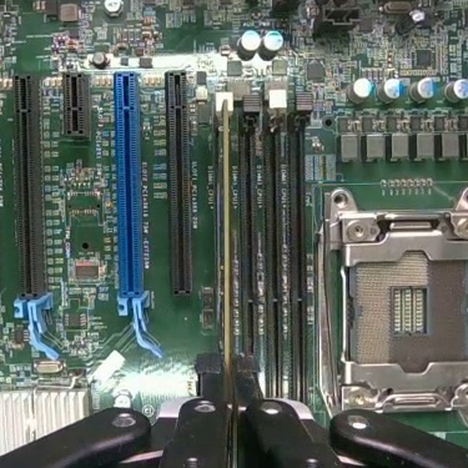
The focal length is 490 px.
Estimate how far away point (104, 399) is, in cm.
21.0
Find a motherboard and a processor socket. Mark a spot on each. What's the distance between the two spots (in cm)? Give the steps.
Motherboard: at (189, 171), depth: about 20.5 cm
Processor socket: at (408, 280), depth: about 20.7 cm
Gap in the image plane: about 10.4 cm
Depth gap = 20.7 - 20.5 = 0.2 cm
Total distance = sqrt(gap in the image plane^2 + depth gap^2) = sqrt(10.4^2 + 0.2^2) = 10.4 cm
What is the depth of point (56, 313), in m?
0.209
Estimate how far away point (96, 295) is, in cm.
20.9
